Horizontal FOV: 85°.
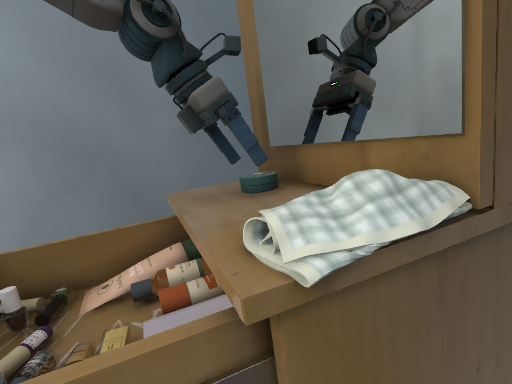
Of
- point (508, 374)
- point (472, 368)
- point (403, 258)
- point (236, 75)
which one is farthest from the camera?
point (236, 75)

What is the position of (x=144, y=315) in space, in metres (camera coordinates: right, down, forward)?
(-0.149, 0.165, 0.374)

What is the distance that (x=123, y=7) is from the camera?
1.218 feet

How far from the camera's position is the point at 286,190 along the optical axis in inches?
17.04

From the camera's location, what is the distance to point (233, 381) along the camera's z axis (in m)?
0.194

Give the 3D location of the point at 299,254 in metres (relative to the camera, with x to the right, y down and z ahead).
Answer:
(0.027, 0.039, 0.176)

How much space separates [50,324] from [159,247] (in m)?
0.187

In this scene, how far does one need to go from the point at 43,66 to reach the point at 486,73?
101.5 centimetres

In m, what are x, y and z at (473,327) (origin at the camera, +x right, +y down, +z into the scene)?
(0.199, 0.124, 0.256)

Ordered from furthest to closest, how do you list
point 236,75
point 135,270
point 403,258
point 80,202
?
1. point 236,75
2. point 80,202
3. point 135,270
4. point 403,258

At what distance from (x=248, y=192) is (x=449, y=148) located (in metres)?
0.277

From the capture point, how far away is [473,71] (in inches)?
8.27

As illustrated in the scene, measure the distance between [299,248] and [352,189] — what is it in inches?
2.78

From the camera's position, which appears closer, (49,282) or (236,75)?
(49,282)

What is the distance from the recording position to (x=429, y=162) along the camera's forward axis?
25.6 cm

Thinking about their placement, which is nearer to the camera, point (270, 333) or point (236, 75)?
point (270, 333)

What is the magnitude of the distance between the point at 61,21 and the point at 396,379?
1098 mm

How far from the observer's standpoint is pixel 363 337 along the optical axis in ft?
0.664

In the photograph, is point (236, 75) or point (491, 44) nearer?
point (491, 44)

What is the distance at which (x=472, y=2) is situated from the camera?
0.202m

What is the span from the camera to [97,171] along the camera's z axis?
2.907 feet

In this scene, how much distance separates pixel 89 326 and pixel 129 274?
90 mm

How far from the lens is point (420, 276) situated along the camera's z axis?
21.9 cm
